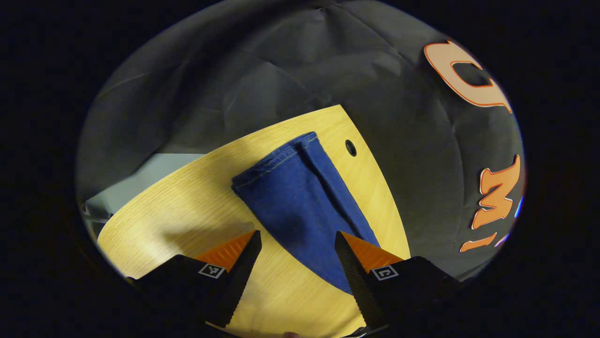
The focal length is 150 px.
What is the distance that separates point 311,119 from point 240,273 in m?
0.343

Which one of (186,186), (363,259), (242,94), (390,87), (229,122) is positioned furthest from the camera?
(229,122)

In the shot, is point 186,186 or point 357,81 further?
point 357,81

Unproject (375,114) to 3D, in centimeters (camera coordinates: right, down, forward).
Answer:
(24.9, -22.4, 41.9)

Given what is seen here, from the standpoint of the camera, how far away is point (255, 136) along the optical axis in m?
0.211

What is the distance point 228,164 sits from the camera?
171 millimetres

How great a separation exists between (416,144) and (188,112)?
2.950 ft

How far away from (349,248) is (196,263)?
0.121 m

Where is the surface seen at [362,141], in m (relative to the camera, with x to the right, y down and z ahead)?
(0.224, -0.136, 0.500)

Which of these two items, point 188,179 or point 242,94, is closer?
point 188,179

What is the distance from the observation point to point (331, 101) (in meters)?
0.476

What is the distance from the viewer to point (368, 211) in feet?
1.326

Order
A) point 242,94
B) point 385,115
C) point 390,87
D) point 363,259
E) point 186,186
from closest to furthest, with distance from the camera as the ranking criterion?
point 363,259, point 186,186, point 390,87, point 385,115, point 242,94

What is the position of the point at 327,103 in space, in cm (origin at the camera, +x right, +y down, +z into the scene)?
(10.1, -29.3, 48.9)

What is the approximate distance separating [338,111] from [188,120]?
2.164ft

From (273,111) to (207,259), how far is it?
629 mm

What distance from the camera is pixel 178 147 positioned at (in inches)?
26.09

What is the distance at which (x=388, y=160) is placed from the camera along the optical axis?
49.5cm

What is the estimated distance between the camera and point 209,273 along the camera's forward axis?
5.7 centimetres

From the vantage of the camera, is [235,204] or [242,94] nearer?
[235,204]

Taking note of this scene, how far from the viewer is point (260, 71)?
408mm

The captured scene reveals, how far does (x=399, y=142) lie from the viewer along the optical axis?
16.64 inches

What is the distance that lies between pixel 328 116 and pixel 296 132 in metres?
0.169
